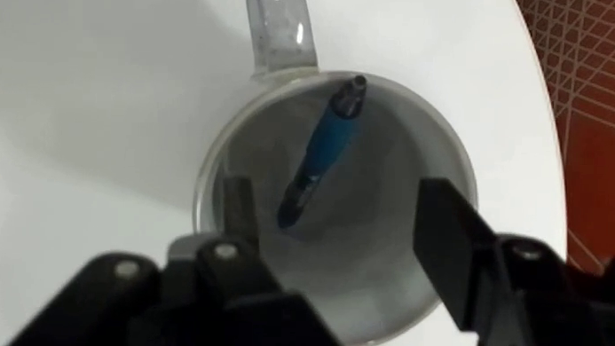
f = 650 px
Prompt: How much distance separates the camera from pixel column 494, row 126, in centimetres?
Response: 34.9cm

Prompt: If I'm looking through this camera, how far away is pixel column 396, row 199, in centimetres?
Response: 26.0cm

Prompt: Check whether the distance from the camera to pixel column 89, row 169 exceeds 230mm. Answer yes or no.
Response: yes

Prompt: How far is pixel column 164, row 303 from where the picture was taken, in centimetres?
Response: 11.6cm

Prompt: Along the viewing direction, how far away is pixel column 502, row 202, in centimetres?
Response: 35.7cm

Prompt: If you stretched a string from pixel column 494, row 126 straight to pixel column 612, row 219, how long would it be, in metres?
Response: 0.429m

